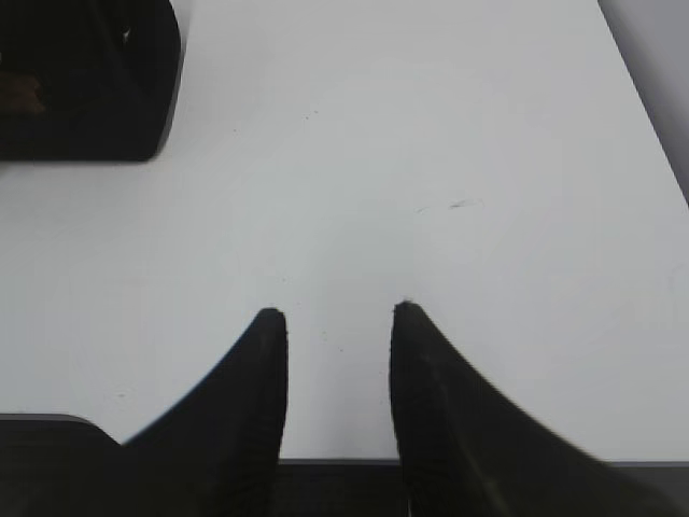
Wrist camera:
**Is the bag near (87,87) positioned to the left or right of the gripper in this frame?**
left

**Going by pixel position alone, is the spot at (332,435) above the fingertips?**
no

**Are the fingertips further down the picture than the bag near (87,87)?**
yes

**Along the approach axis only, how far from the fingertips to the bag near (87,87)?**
287 millimeters

